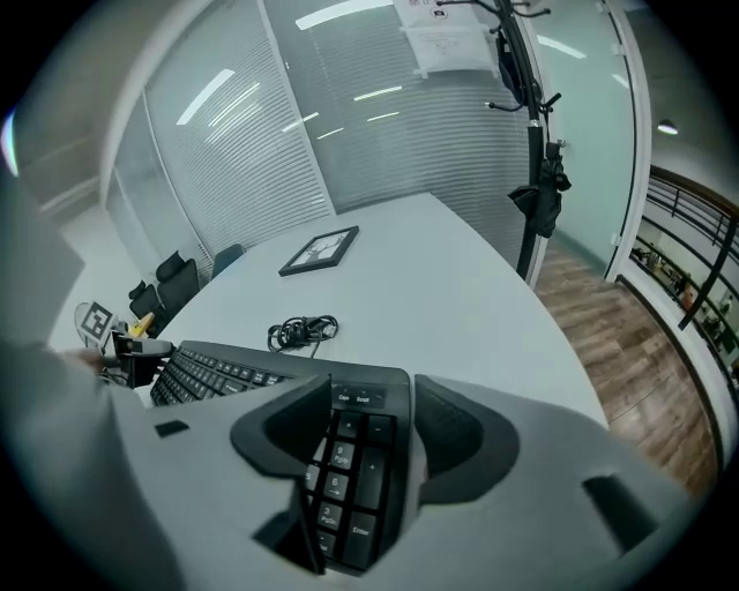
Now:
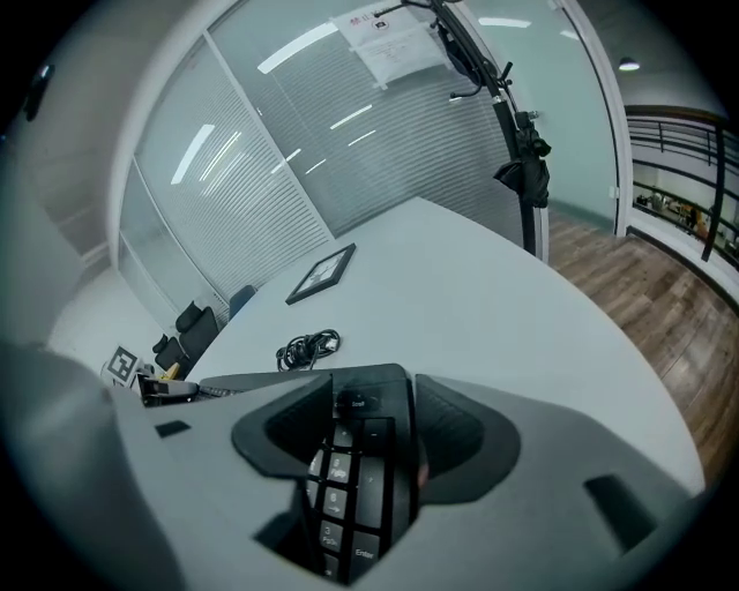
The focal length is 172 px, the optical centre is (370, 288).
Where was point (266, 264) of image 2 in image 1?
[259, 226]
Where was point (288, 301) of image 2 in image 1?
[280, 273]
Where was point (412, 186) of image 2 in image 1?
[424, 178]
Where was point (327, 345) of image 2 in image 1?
[324, 331]
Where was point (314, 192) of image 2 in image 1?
[325, 161]
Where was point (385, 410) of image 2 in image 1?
[388, 409]
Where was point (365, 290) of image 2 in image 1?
[365, 280]
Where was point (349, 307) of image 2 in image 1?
[347, 294]
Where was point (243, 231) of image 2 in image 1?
[241, 187]
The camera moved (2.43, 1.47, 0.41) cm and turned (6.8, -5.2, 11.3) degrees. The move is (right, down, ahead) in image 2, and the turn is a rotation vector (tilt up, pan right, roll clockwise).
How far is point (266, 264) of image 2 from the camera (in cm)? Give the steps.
In image 1: (259, 226)
Lens distortion: too large to triangulate
Estimated depth ≈ 95.7 cm
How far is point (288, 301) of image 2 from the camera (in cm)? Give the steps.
In image 1: (280, 273)
Lens distortion: small
With the camera's turn undone = (280, 273) rotated by (-6.8, 5.2, -11.3) degrees = (300, 309)
Shift in x = 300 - 288 = 12 px
Pixels from centre = 300 - 370 = -70 px
Depth = (focal length × move right - pixels from centre × move ahead) / shift = (172 × 2.43 - (-70) × 0.41) / 12 = (417.96 - (-28.7)) / 12 = 446.66 / 12 = 37.2 cm
